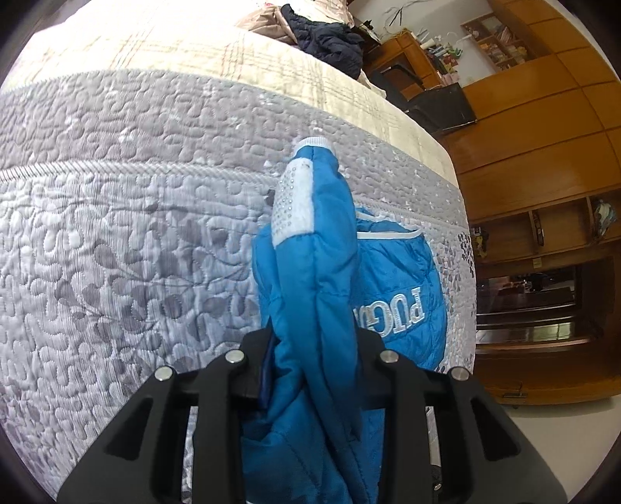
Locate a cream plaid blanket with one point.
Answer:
[194,47]

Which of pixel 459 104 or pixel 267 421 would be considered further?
pixel 459 104

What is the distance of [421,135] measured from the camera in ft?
2.12

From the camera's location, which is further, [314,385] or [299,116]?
[299,116]

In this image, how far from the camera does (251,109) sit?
290 mm

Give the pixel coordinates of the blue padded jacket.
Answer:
(311,279)

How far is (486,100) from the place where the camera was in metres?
1.20

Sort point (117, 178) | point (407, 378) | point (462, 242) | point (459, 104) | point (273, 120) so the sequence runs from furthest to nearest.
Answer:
point (459, 104), point (462, 242), point (273, 120), point (117, 178), point (407, 378)

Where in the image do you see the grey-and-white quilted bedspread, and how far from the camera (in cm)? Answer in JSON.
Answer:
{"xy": [117, 233], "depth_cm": 18.0}

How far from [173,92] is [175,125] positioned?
0.06 metres

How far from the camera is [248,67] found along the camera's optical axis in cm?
29.6

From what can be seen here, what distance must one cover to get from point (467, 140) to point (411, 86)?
2.682 ft

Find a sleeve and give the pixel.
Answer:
[307,202]

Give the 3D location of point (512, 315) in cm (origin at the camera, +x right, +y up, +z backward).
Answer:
(335.3, -101.6, -285.9)

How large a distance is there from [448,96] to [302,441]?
2.23 m

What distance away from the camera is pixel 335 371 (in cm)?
8.5

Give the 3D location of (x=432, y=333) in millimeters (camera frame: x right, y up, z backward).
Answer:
(213, -138, -369)

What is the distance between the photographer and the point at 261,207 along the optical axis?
282 mm

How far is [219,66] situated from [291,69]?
0.484ft

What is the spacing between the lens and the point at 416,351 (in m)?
0.33

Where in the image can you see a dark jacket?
(330,39)

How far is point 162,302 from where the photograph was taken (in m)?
0.20
